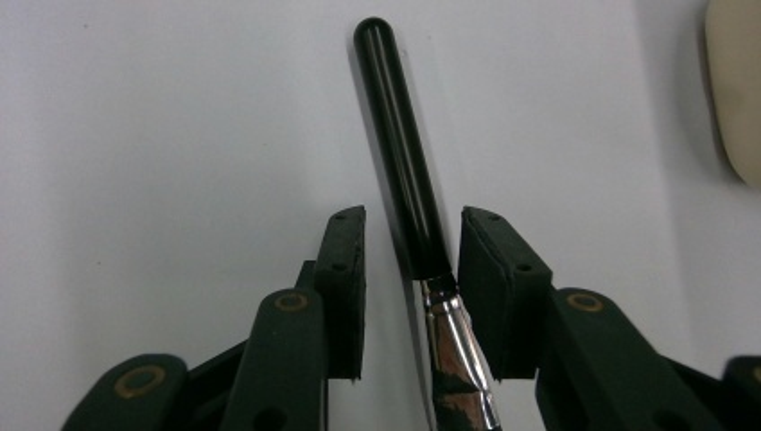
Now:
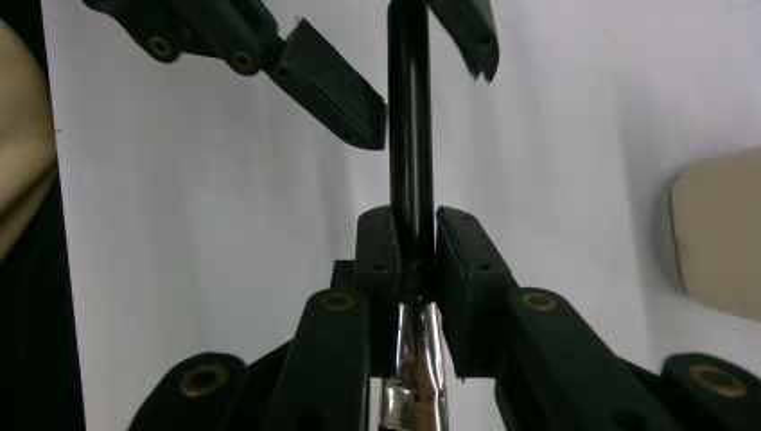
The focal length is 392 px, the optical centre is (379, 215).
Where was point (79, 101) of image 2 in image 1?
out of view
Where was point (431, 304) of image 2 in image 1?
moved
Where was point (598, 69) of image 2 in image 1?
out of view
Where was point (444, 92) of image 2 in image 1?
out of view
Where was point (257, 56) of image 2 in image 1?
moved
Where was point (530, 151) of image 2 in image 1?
out of view
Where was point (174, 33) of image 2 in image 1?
moved
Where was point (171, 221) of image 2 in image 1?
out of view
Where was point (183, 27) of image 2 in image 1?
moved
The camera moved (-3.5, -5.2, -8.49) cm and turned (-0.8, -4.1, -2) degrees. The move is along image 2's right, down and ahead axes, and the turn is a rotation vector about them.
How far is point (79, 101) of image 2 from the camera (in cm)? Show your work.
Same point in image 1: out of view, so can't triangulate
Depth by eye ≈ 17.8 cm
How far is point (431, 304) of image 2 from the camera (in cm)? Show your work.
Same point in image 1: it moved, so can't triangulate
Depth by eye ≈ 8.9 cm
